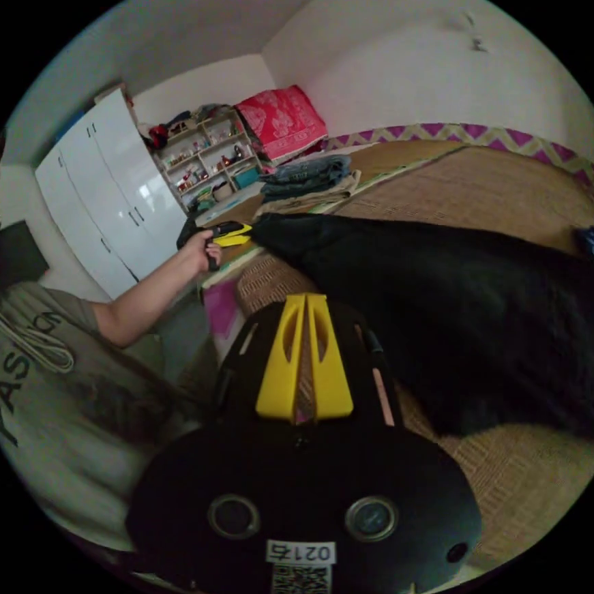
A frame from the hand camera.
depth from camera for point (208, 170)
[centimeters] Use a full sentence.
From the lens, point (208, 170) is about 263.6 centimeters away.
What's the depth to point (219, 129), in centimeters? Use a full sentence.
The z-distance from the camera to point (219, 129) is 241.6 centimeters.
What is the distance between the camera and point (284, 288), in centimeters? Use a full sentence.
From the viewpoint of this photo, point (284, 288) is 46.1 centimeters away.
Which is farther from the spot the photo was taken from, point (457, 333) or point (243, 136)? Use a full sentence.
Of the pair point (457, 333) and point (243, 136), the one farther out is point (243, 136).
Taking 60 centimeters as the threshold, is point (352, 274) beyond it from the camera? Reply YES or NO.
NO
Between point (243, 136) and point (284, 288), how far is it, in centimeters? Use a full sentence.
The Euclidean distance from point (284, 288) to point (243, 136) measures 355.9 centimeters.
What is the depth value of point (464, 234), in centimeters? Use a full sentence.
Point (464, 234) sits 32.4 centimeters from the camera.
